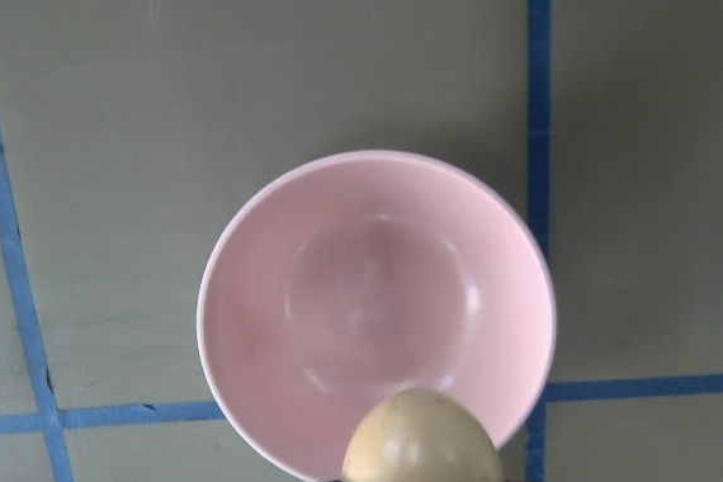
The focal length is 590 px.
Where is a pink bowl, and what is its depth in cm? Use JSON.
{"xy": [376, 275], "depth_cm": 26.1}
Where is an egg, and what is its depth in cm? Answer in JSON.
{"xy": [423, 476], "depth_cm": 14.0}
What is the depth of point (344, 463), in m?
0.157
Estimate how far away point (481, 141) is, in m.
0.256
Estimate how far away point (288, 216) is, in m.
0.226
